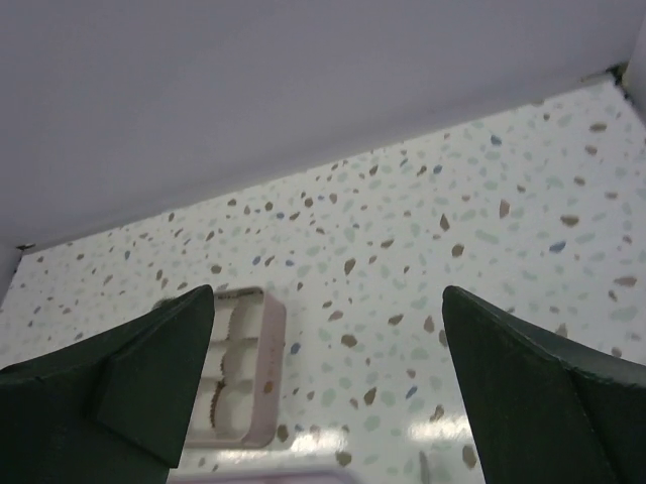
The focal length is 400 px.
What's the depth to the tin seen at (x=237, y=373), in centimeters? 47.9cm.
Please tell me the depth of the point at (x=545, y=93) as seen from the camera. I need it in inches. 22.1in.
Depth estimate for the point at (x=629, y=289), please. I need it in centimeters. 40.6cm.
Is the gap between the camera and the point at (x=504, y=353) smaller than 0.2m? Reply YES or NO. YES.
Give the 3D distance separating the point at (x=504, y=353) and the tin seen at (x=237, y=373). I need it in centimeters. 42.9cm.
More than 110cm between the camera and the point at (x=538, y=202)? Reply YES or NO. NO.
